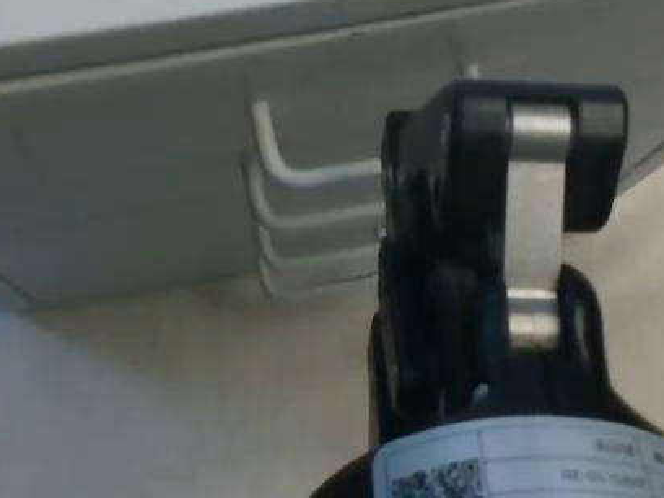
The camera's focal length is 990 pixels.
In camera coordinates, the spot at pixel column 39, row 43 has a depth of 24.0 centimetres.
In camera coordinates, the spot at pixel column 222, row 202 has a depth of 41.8 centimetres.
In camera coordinates, the spot at pixel column 197, row 233 has a depth of 46.4 centimetres.
In camera coordinates, the spot at pixel column 88, row 109 has a depth of 28.4 centimetres.
